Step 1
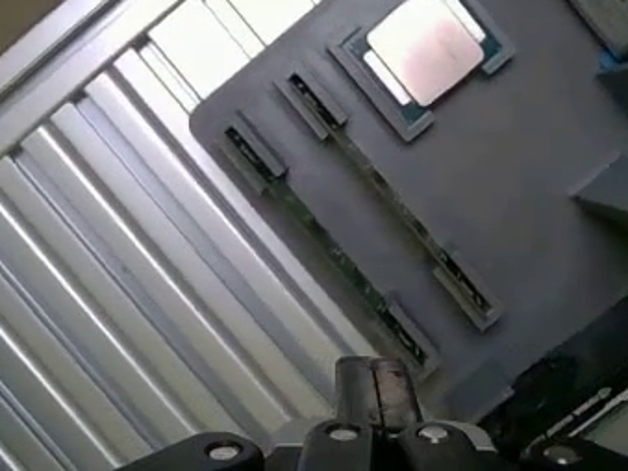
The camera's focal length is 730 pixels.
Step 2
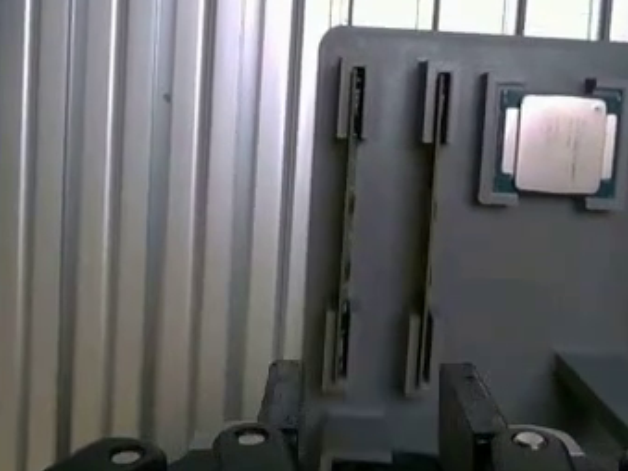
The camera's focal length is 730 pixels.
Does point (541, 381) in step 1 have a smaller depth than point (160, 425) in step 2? yes
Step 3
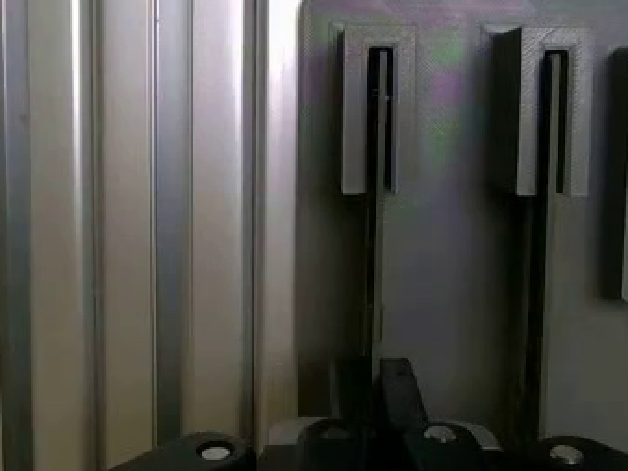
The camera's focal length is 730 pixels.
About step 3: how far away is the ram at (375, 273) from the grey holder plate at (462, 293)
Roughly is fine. 1 inch
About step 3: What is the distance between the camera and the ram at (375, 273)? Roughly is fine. 7 inches
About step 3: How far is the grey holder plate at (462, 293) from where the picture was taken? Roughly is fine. 7 inches
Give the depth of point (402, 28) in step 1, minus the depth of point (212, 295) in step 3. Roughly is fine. 5 inches
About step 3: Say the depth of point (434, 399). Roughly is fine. 7 inches
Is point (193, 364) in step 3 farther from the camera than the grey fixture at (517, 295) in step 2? no
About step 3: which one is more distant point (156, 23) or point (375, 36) point (156, 23)
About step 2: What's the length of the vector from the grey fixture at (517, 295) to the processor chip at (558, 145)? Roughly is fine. 3 inches
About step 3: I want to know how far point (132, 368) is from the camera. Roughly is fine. 7 inches
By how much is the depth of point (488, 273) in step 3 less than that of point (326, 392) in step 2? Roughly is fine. 7 inches
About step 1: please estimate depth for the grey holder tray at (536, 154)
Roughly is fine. 13 inches
